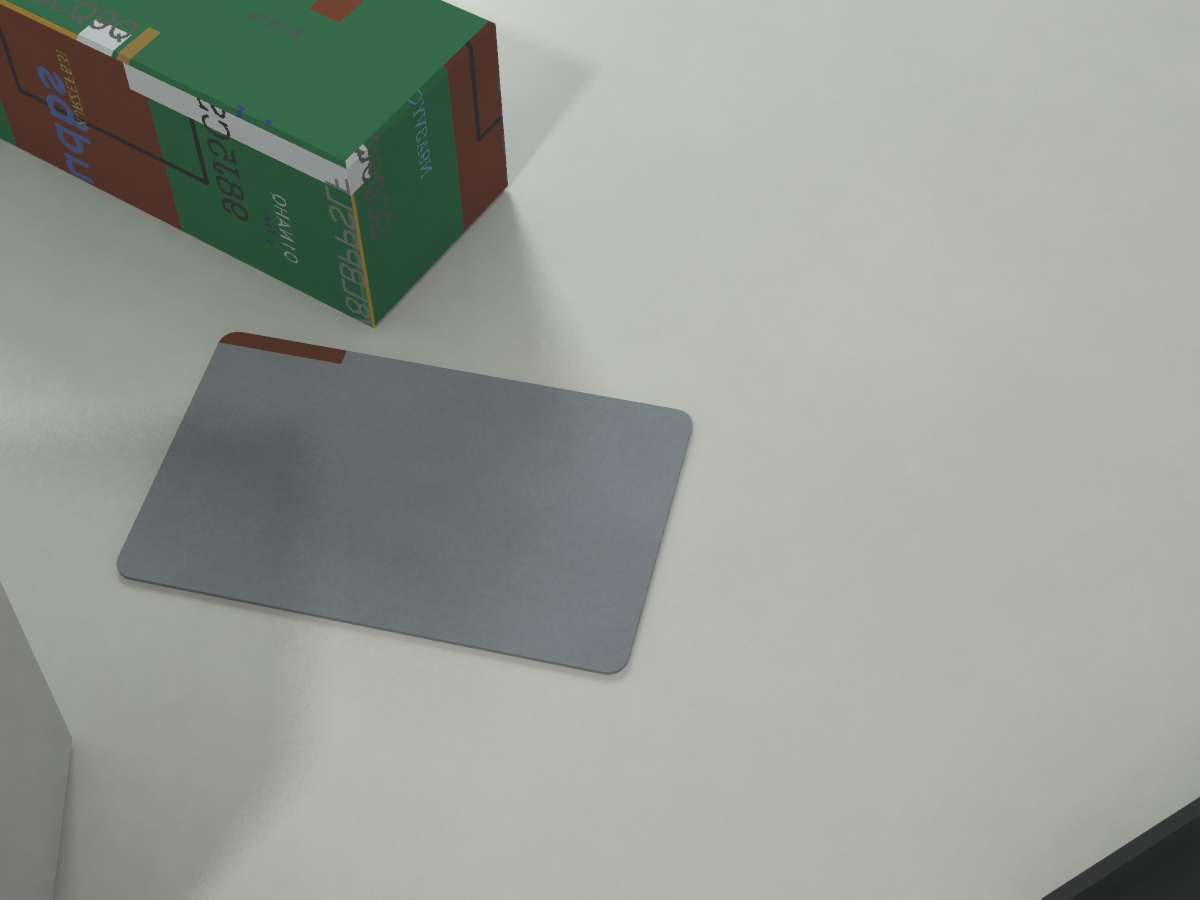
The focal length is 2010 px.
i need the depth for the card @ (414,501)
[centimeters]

34 cm

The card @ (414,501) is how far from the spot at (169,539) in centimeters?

4 cm

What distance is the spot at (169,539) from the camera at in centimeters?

33 cm

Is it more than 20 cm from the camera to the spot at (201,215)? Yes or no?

Yes

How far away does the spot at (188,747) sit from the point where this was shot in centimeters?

31 cm

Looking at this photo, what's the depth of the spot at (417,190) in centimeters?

35 cm

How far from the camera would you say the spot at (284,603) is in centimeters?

32 cm

